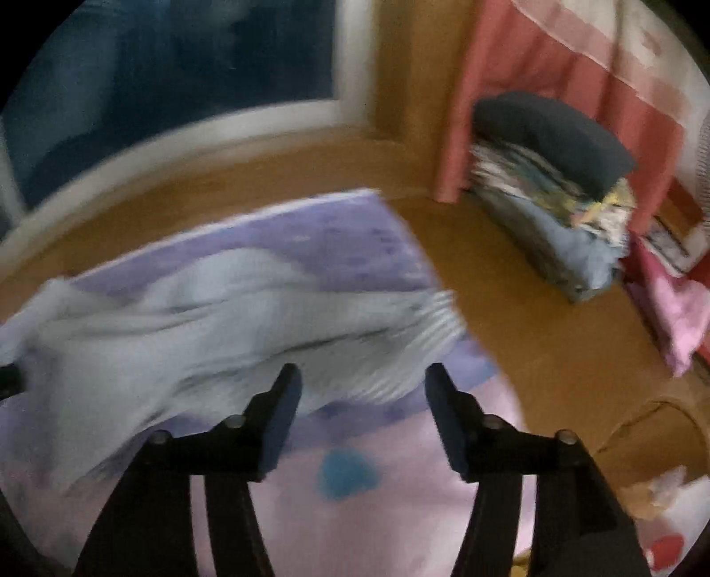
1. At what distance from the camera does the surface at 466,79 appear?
Approx. 24.3 centimeters.
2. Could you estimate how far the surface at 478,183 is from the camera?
Approx. 34.7 centimeters.
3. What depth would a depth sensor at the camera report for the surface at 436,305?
Approx. 19.5 centimeters.
